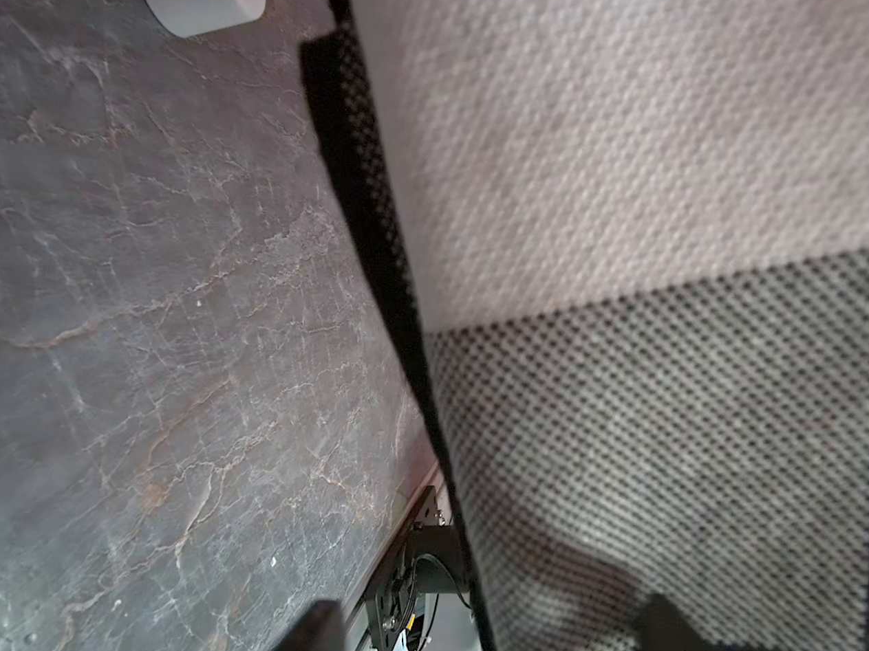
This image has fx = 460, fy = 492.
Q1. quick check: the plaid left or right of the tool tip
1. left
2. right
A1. 2

